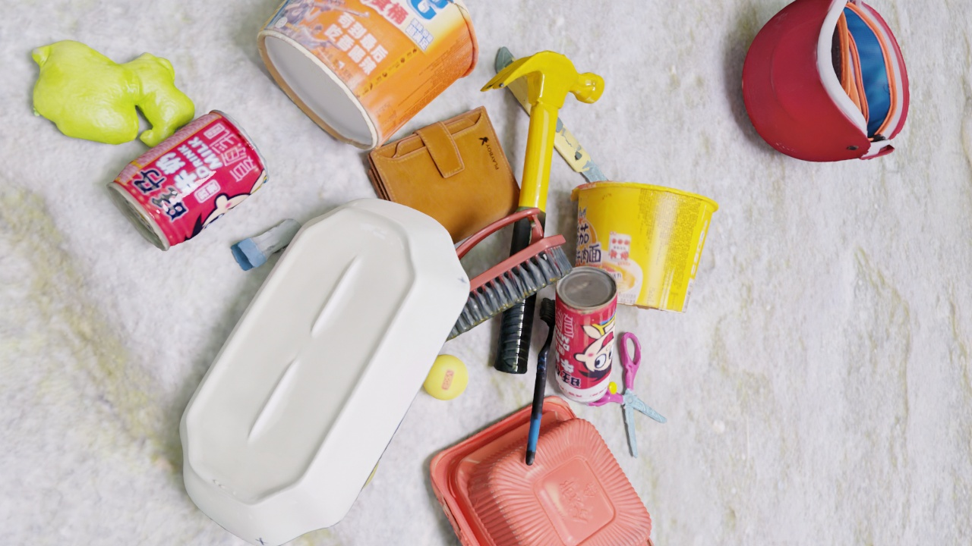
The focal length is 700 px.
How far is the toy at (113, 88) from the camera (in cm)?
50.4
